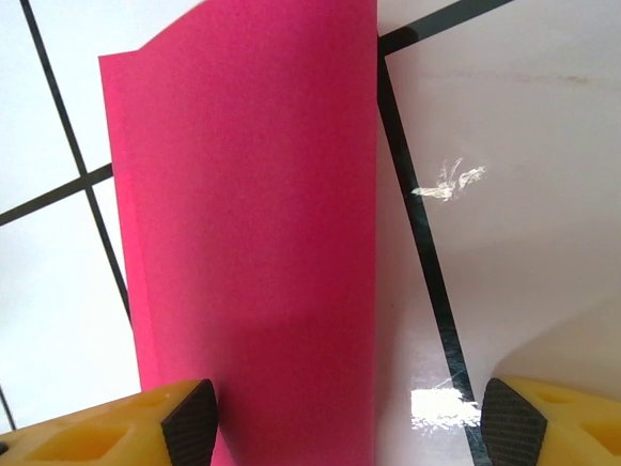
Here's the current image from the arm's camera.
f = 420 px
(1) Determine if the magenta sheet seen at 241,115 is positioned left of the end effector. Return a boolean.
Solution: true
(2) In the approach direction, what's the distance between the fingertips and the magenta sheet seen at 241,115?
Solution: 18 millimetres
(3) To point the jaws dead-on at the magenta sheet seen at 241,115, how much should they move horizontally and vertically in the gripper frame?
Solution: left by 22 millimetres; up by 58 millimetres
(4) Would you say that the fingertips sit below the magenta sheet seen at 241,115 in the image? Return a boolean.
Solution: true
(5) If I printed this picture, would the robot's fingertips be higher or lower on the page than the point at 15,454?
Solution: higher
